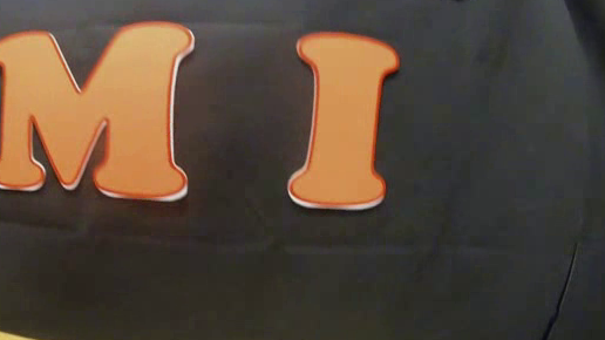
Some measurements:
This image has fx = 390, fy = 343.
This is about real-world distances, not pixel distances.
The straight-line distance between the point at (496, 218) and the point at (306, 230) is 37.7 centimeters.
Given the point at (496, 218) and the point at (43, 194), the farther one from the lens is the point at (496, 218).
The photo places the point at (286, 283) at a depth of 61.3 centimeters.
